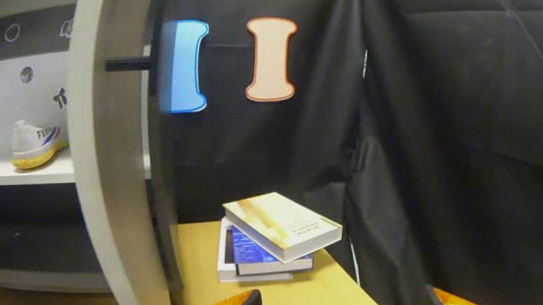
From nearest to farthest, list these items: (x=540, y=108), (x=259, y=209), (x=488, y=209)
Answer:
(x=540, y=108)
(x=488, y=209)
(x=259, y=209)

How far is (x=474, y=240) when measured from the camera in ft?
0.693

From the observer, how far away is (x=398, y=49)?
262 mm

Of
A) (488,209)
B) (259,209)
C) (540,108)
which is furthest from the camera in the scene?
(259,209)

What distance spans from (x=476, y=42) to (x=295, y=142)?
8.16 inches

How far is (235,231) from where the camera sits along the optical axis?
25.4 cm

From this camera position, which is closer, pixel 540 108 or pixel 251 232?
pixel 540 108

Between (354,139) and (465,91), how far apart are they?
145 millimetres

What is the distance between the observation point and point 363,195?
318 mm

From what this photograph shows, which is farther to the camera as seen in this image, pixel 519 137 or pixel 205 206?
pixel 205 206

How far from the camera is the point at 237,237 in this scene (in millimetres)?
247

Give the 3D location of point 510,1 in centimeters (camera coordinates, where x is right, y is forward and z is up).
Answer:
(16.1, 15.1, 12.9)

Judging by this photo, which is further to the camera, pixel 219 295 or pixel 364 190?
pixel 364 190

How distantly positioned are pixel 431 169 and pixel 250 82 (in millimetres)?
190

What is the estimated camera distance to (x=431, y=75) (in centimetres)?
23.2

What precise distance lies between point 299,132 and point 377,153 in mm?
86

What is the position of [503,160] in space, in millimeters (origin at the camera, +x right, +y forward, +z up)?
(164, 181, -5)

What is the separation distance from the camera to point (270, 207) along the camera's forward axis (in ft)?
0.858

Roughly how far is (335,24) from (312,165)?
17.8 centimetres

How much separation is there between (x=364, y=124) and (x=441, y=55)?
0.412 feet

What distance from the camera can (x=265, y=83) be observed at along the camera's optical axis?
298 millimetres

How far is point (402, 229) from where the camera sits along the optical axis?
0.287 metres

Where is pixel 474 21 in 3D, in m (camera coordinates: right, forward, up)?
(0.146, 0.183, 0.118)
